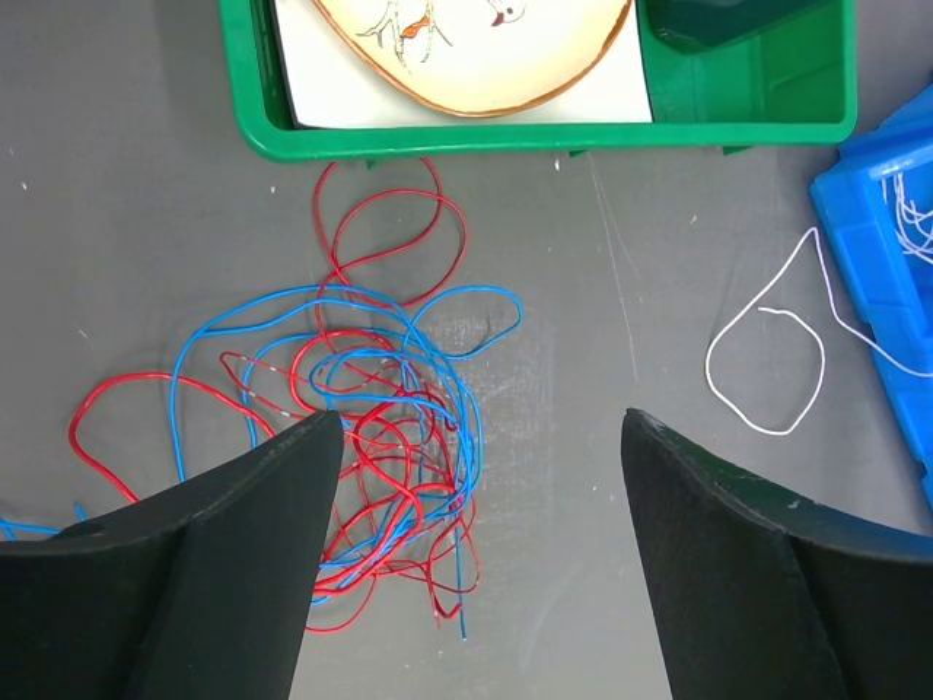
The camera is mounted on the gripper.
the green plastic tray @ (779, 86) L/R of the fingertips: Right.
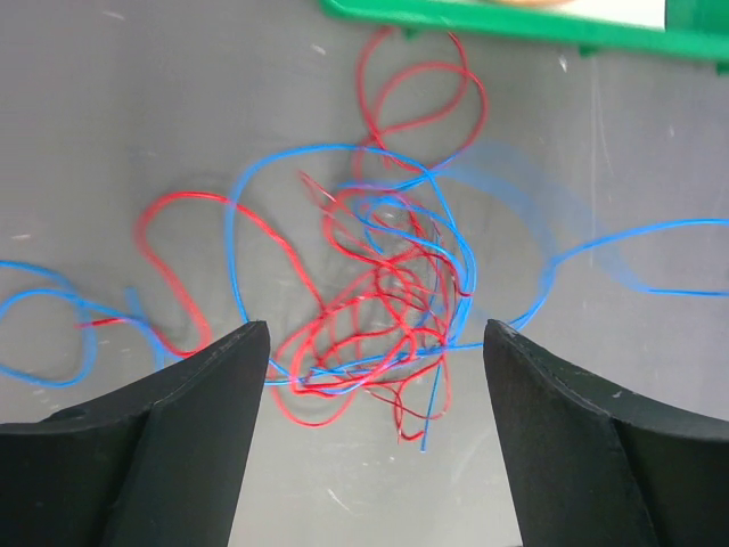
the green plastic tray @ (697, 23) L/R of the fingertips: Right.
